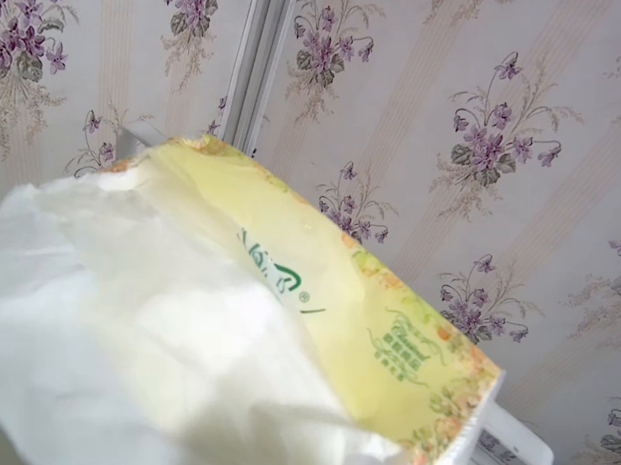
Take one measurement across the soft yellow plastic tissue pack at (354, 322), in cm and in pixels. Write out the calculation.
Actual size: about 13.2 cm
Endpoints: (185, 139), (458, 434)
Size in pixels = sqrt((458 - 185)^2 + (434 - 139)^2) = 402 px
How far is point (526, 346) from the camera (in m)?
0.561
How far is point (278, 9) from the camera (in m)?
0.561
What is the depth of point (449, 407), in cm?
12.3
